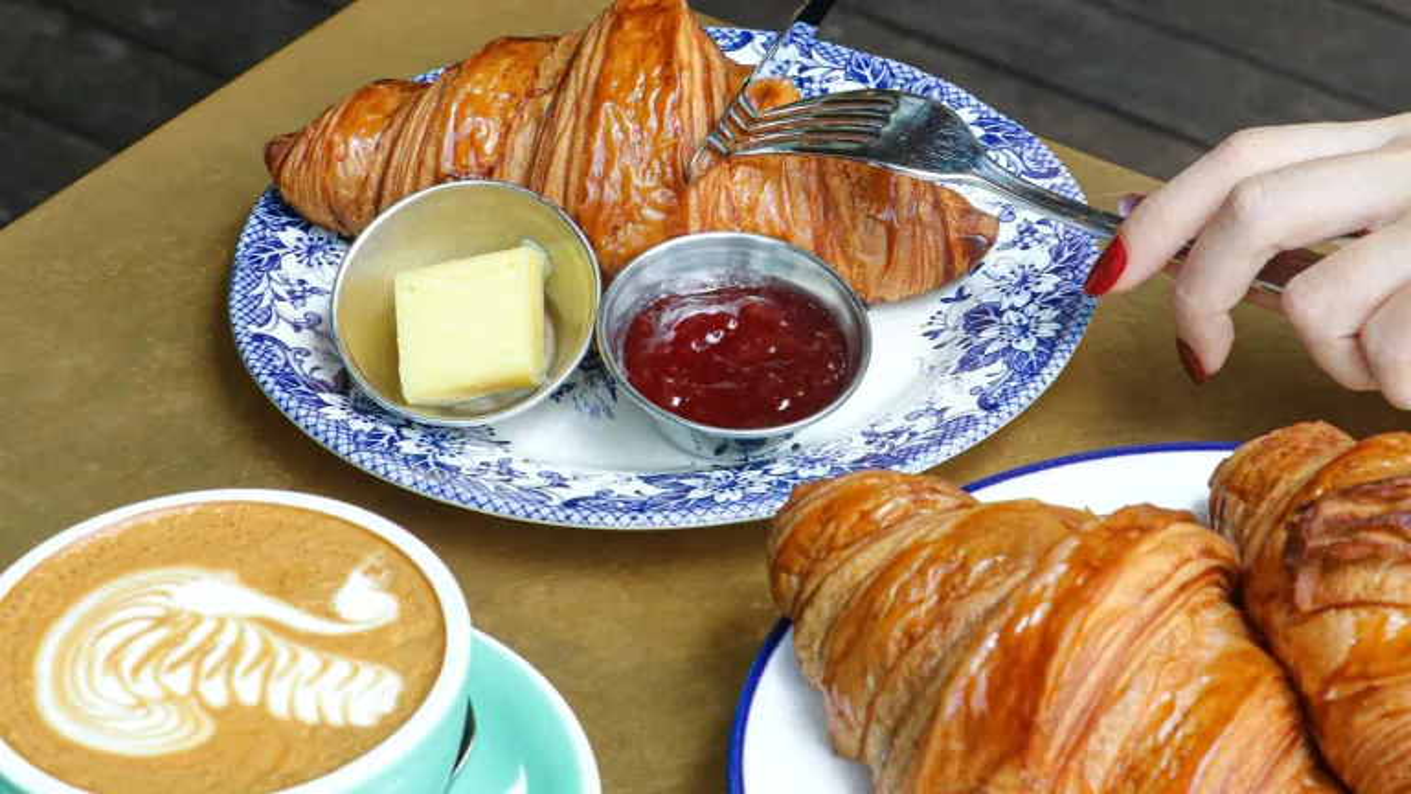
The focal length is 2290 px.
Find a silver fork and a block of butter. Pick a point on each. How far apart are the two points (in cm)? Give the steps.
Silver fork: pixel (923, 157), depth ~ 64.3 cm
Block of butter: pixel (471, 326), depth ~ 61.1 cm
Difference in the image plane ~ 13.3 cm
Depth difference = 64.3 - 61.1 = 3.2 cm
Distance = sqrt(difference in the image plane**2 + depth difference**2) = sqrt(13.3**2 + 3.2**2) = 13.7 cm
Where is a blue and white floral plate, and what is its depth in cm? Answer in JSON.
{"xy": [612, 440], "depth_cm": 62.1}
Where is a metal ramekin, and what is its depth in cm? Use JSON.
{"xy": [730, 272], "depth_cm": 64.6}
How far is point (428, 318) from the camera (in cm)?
61.5
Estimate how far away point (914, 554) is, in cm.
49.0
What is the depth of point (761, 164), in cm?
65.3
